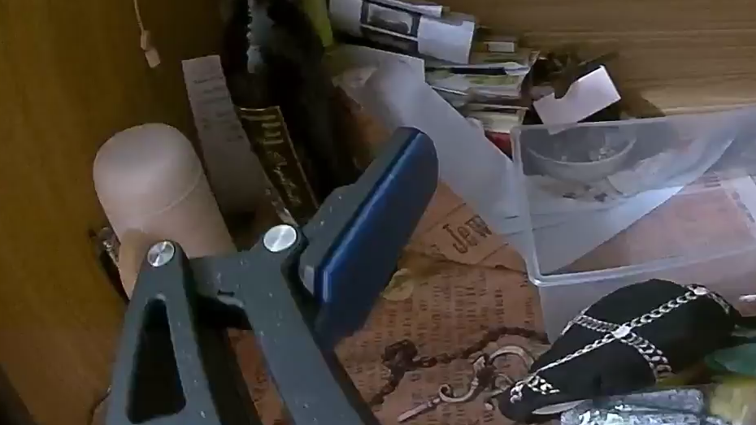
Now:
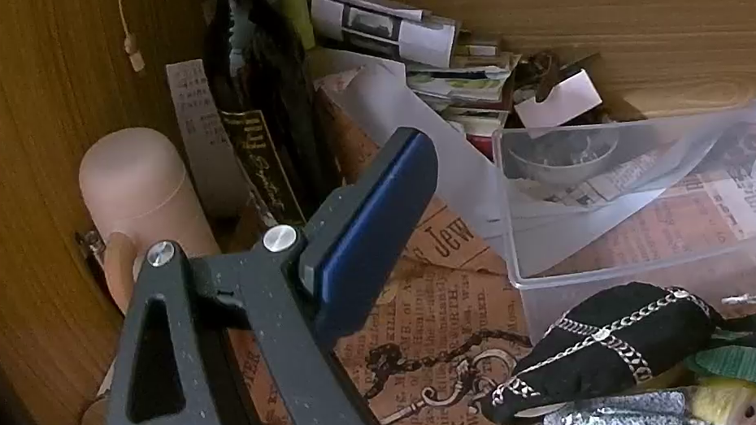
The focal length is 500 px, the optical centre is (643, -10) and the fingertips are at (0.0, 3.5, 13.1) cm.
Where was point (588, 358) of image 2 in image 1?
[607, 356]
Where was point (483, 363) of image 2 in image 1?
[500, 360]
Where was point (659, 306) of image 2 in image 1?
[679, 304]
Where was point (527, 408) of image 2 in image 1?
[544, 405]
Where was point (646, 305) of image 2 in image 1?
[666, 302]
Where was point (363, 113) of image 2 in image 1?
[382, 110]
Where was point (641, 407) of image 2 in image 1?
[659, 404]
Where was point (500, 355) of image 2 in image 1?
[517, 352]
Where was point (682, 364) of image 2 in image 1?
[701, 362]
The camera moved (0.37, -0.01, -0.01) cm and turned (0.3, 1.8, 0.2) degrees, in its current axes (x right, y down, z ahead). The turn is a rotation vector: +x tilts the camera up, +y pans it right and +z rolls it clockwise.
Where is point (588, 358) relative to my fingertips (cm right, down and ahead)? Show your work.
Same point in image 1: (607, 356)
Lens distortion: too large to triangulate
Depth ≈ 17.4 cm
Right of the camera ≈ -2.4 cm
Down from the camera ≈ 16.2 cm
From the fingertips = (right, down, depth) − fingertips = (-2.4, 16.2, 17.4) − (0.0, 3.5, 13.1) = (-2.4, 12.7, 4.3) cm
Between the fingers? no
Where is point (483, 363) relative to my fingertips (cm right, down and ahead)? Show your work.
Same point in image 1: (500, 360)
Lens distortion: too large to triangulate
Depth ≈ 22.8 cm
Right of the camera ≈ -9.7 cm
Down from the camera ≈ 22.6 cm
From the fingertips = (right, down, depth) − fingertips = (-9.7, 22.6, 22.8) − (0.0, 3.5, 13.1) = (-9.7, 19.1, 9.7) cm
Between the fingers? no
